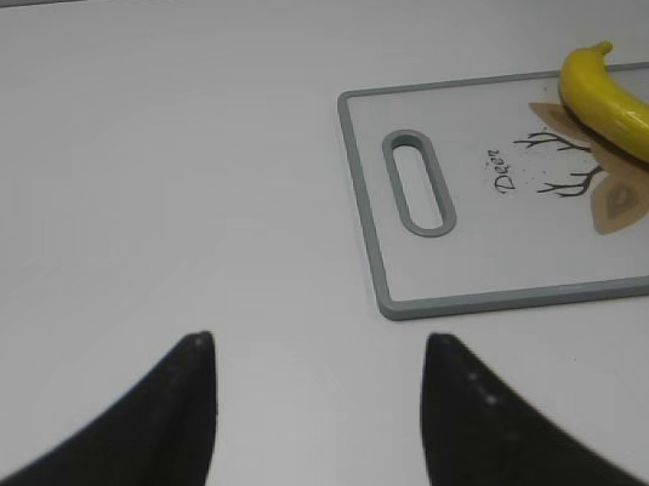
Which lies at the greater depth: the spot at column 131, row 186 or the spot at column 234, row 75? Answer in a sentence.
Seen from the camera, of the spot at column 131, row 186 and the spot at column 234, row 75 the further one is the spot at column 234, row 75.
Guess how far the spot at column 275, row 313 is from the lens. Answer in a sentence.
The spot at column 275, row 313 has a depth from the camera of 38.8 centimetres.
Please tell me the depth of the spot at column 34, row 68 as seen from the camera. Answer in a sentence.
The spot at column 34, row 68 sits 55.2 centimetres from the camera.
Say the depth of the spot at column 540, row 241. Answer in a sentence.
From the viewpoint of this photo, the spot at column 540, row 241 is 41.1 centimetres away.
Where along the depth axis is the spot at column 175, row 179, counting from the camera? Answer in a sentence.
The picture puts the spot at column 175, row 179 at a depth of 46.2 centimetres.
